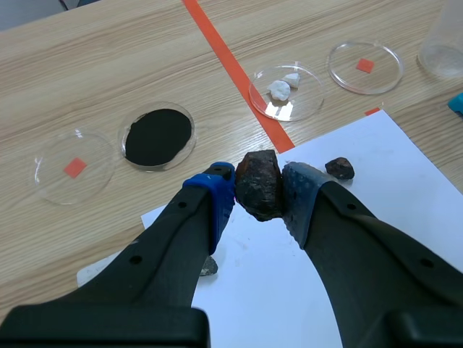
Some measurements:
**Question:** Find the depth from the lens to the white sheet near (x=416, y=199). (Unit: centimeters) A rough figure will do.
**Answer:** The camera sees the white sheet near (x=416, y=199) at a depth of 28 centimeters.

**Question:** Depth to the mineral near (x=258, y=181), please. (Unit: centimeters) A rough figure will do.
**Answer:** The mineral near (x=258, y=181) lies at roughly 14 centimeters from the camera.

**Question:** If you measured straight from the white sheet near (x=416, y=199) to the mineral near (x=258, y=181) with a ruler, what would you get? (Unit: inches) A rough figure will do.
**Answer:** The distance from the white sheet near (x=416, y=199) to the mineral near (x=258, y=181) is 9 inches.

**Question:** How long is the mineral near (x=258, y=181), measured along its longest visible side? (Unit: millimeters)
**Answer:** Taking its longest dimension, the mineral near (x=258, y=181) measures about 36 millimeters.

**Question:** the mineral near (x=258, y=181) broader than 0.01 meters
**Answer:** Yes.

